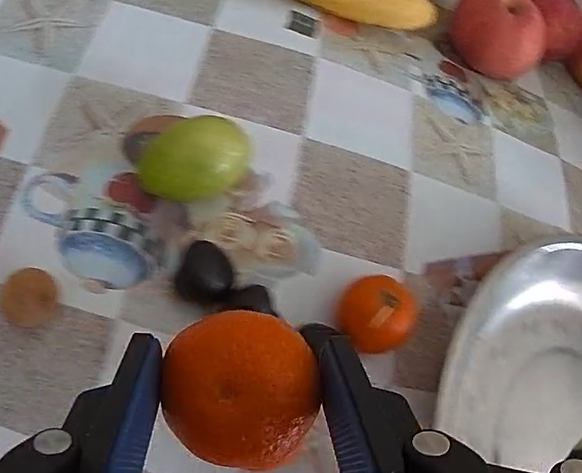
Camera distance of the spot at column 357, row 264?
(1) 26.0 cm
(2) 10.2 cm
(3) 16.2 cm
(1)
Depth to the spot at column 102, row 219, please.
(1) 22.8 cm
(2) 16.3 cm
(1)
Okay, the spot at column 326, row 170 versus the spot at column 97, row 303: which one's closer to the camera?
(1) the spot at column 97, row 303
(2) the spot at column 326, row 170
(1)
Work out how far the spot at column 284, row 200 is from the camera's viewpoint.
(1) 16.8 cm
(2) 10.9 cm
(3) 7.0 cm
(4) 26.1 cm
(4)
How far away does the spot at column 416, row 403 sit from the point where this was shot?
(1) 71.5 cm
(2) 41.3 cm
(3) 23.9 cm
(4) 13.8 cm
(3)
